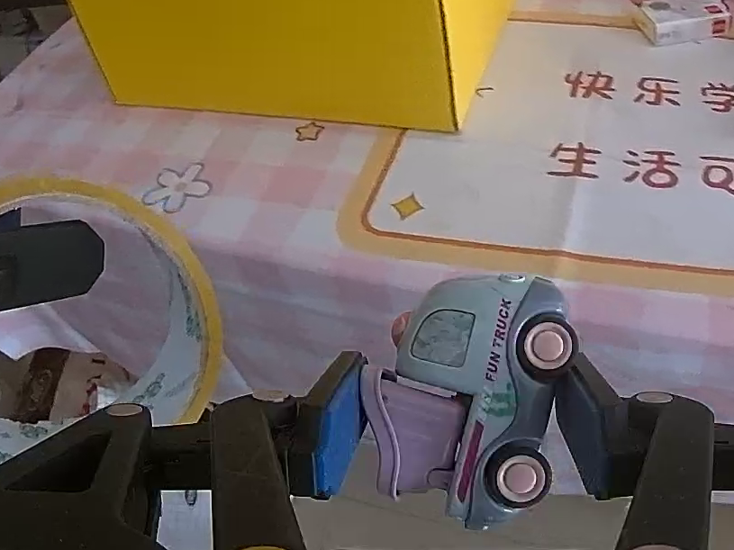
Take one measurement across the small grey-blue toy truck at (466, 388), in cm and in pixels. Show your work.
Real size ~ 4.4 cm
Opposite edges: (446, 490), (489, 275)
Size in the image = sqrt((489 - 446)**2 + (490 - 275)**2) = 219 px
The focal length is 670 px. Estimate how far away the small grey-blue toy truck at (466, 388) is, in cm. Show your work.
Depth = focal length * real size / size in the image = 670 * 4.4 / 219 = 13.5 cm
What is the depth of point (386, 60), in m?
0.311
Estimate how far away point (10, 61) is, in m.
1.264
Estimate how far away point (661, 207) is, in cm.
28.7
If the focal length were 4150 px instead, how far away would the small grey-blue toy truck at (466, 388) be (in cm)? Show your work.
Depth = focal length * real size / size in the image = 4150 * 4.4 / 219 = 83.4 cm
